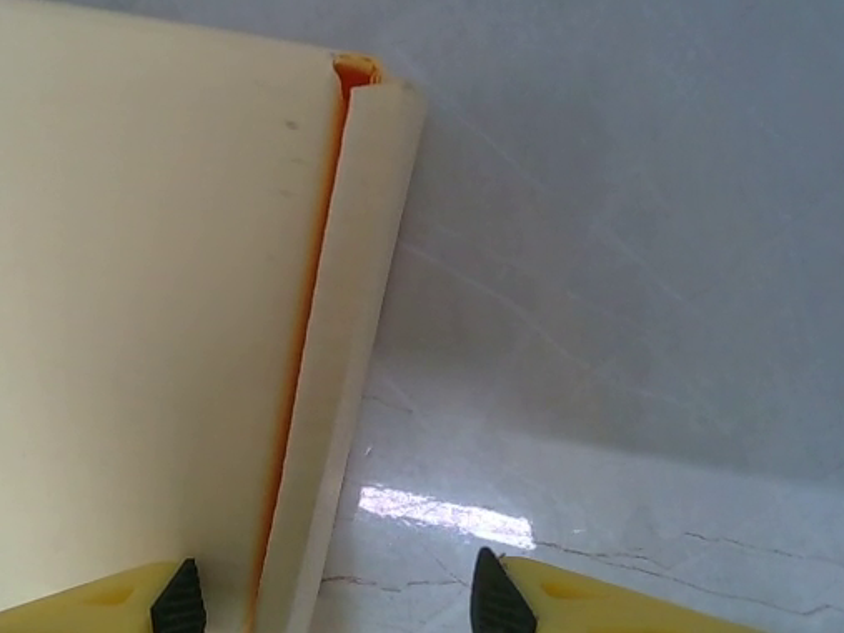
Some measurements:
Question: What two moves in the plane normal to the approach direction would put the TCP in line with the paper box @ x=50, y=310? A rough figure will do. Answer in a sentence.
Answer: Move 4 centimetres to the left and 3 centimetres up to align with the paper box @ x=50, y=310.

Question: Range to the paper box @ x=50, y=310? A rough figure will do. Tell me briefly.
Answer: 10 centimetres, roughly.

